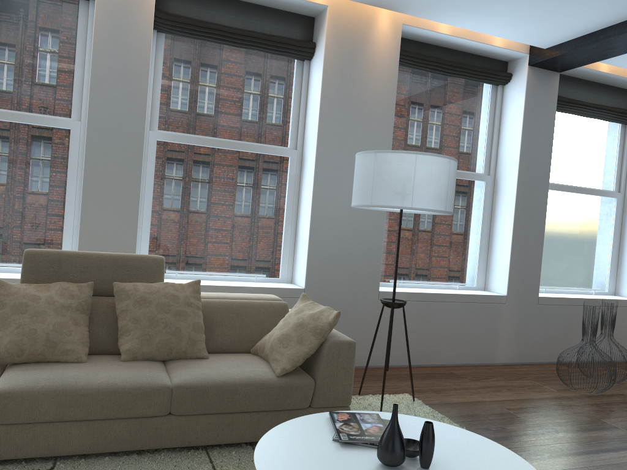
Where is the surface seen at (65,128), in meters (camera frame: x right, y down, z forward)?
(-1.87, -0.80, 4.09)

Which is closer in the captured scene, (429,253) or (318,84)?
(318,84)

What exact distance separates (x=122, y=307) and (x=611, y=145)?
558cm

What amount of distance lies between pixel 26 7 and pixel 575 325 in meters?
5.70

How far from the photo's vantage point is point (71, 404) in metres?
2.52

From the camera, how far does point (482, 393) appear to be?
425 cm

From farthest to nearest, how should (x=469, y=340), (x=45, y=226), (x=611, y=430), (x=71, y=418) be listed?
(x=469, y=340)
(x=45, y=226)
(x=611, y=430)
(x=71, y=418)

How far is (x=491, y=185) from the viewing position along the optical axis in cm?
552

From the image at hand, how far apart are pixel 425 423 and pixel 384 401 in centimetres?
198

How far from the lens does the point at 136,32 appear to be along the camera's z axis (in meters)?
3.92

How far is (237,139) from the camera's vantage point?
4600mm

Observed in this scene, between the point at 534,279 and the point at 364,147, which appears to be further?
the point at 534,279

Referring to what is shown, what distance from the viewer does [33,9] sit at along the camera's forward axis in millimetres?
4004

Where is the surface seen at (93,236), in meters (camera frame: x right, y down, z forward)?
(-1.58, 0.01, 3.89)

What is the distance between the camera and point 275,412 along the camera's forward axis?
2905 millimetres

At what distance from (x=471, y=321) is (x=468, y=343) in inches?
8.0

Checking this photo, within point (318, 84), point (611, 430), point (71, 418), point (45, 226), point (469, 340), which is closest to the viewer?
point (71, 418)

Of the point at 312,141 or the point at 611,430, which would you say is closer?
the point at 611,430

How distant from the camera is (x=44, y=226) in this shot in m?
4.07

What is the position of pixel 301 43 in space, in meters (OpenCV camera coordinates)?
(-0.10, -1.62, 4.59)

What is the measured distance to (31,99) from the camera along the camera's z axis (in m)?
4.03

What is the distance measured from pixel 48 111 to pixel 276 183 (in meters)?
1.85

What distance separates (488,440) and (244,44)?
354 cm
